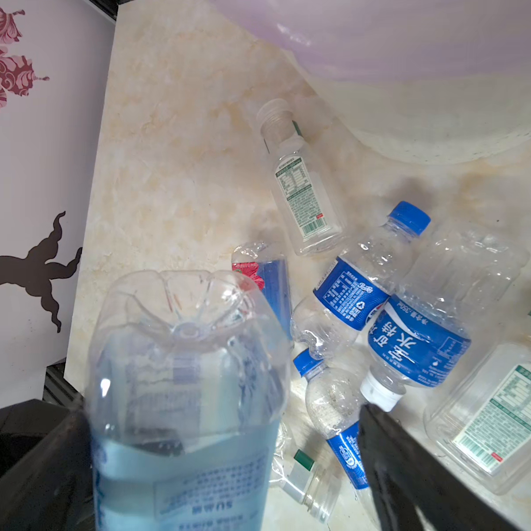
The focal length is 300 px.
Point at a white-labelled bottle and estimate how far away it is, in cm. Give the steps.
Pixel: (306, 203)
Endpoints: (270, 184), (325, 166)
Apparent size = √((325 − 270)² + (184 − 166)²) = 58 px
Actual size ≈ 5.5 cm
Depth = focal length × actual size / apparent size = 300 × 5.5 / 58 = 28.4 cm
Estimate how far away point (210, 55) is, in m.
0.431
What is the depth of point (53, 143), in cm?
58.0
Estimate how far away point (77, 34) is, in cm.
56.9
